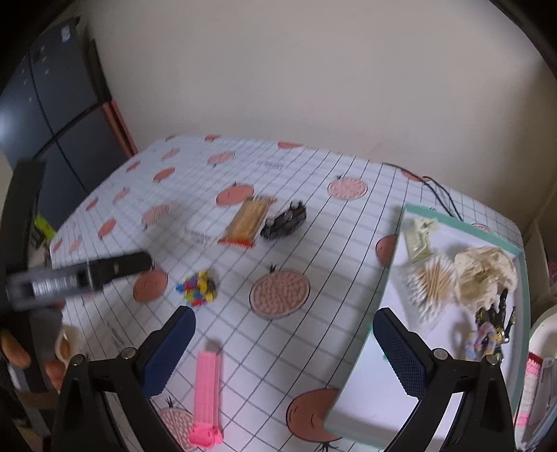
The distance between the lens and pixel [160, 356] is 6.5 cm.
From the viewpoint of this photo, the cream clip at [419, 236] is 22.5 cm away.
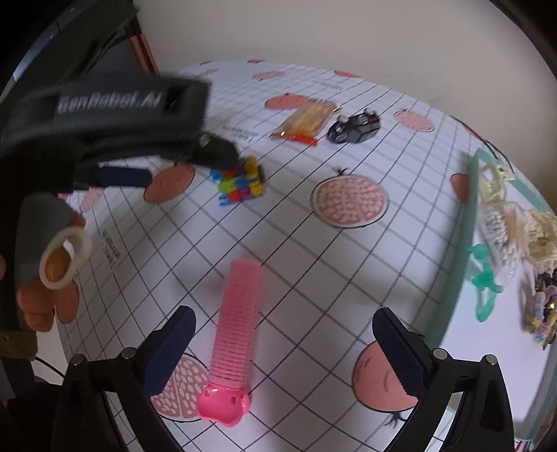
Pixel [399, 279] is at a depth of 14.3 cm.
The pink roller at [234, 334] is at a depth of 11.7 cm.
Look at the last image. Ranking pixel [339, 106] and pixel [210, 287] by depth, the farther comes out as pixel [339, 106].
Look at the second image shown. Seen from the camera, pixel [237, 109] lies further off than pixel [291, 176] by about 8.7 cm.
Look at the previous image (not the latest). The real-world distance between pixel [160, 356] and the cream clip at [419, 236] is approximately 27.4 cm.
